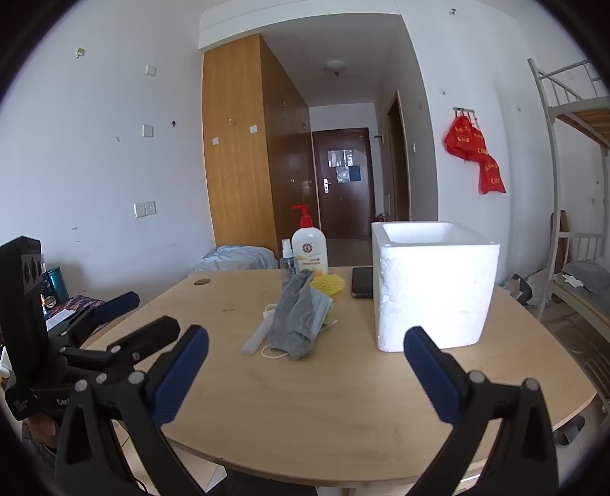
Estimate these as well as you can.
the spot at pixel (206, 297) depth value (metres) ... 0.56
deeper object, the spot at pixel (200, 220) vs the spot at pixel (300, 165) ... spot at pixel (300, 165)
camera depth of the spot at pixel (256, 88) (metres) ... 1.47
